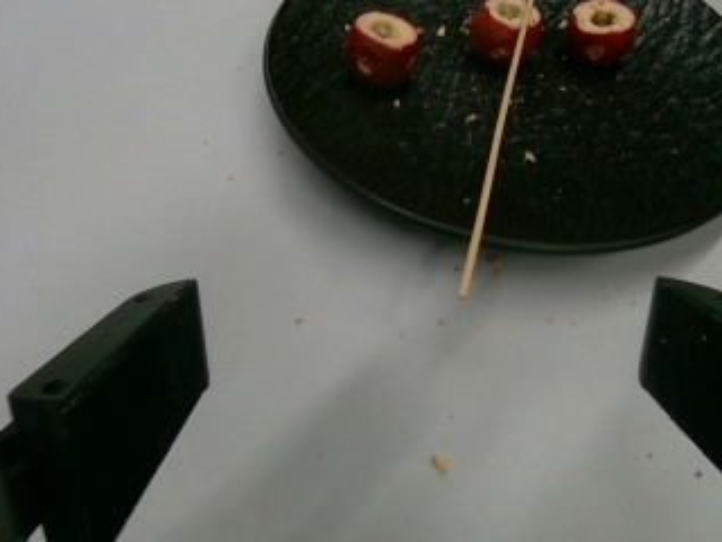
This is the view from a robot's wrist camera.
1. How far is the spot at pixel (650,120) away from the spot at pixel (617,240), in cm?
8 cm
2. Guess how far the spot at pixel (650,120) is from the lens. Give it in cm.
20 cm
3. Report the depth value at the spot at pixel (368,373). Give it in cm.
15 cm
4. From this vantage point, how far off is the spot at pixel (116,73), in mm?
229 mm
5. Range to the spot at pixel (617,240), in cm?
15 cm
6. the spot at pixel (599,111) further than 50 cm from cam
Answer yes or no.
no
